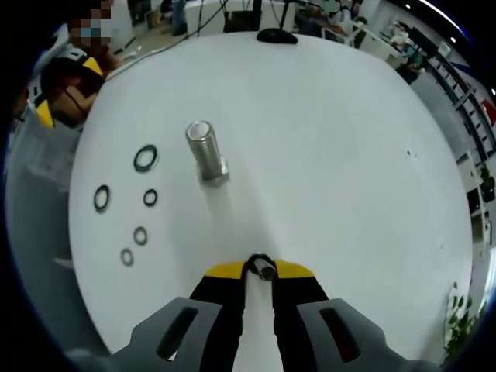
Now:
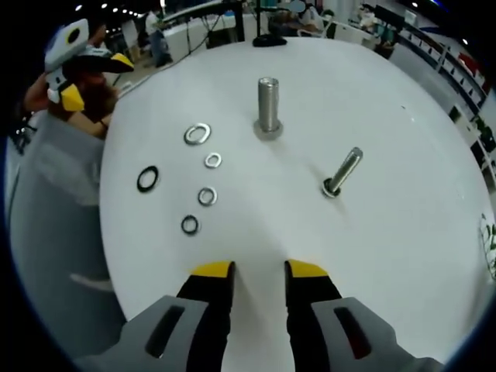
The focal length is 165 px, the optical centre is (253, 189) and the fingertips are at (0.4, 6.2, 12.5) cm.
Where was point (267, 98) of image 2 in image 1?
[203, 151]
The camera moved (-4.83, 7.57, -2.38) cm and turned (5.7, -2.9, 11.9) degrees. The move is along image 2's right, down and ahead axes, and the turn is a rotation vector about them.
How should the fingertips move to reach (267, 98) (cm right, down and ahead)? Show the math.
Same point in image 1: (203, 151)
Lens distortion: too large to triangulate
Depth ≈ 13.2 cm
Right of the camera ≈ 1.3 cm
Down from the camera ≈ -8.3 cm
From the fingertips = (right, down, depth) − fingertips = (1.3, -8.3, 13.2) − (0.4, 6.2, 12.5) = (0.9, -14.5, 0.7) cm
Between the fingers? no
